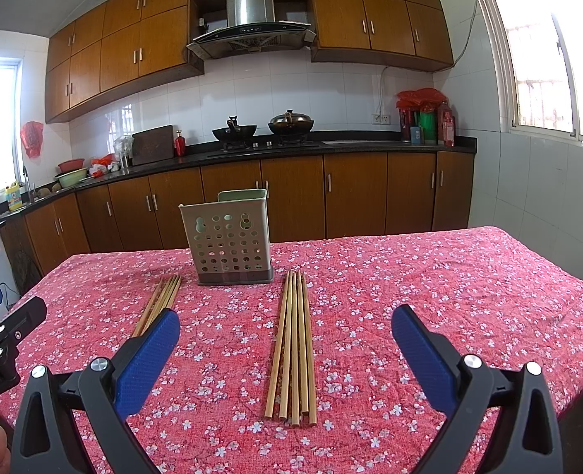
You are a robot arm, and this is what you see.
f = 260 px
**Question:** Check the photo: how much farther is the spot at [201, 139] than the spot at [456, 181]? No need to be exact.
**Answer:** 0.4 m

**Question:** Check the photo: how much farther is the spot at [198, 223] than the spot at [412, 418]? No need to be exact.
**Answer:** 0.2 m

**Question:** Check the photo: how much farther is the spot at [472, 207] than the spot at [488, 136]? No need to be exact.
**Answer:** 0.3 m

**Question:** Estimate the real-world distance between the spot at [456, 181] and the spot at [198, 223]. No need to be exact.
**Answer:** 1.8 m

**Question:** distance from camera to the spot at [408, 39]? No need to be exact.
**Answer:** 1.3 m

